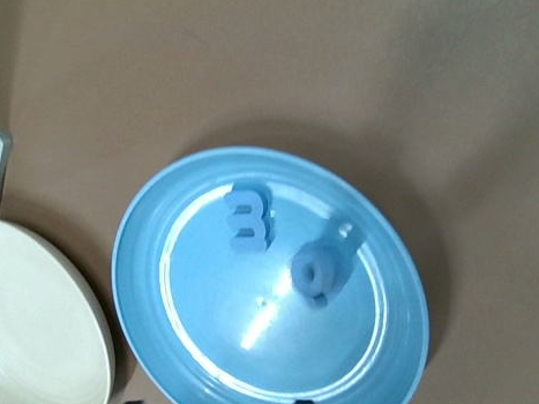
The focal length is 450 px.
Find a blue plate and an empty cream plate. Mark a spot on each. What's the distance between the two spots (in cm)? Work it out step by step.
Blue plate: at (384, 360), depth: about 25.4 cm
Empty cream plate: at (16, 326), depth: about 39.2 cm
Offset across the image: about 28.2 cm
Depth offset = 39.2 - 25.4 = 13.8 cm
Distance = sqrt(offset across the image^2 + depth offset^2) = sqrt(28.2^2 + 13.8^2) = 31.4 cm
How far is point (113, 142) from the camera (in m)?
0.288
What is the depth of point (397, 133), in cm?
22.3
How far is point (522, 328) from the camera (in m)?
0.232
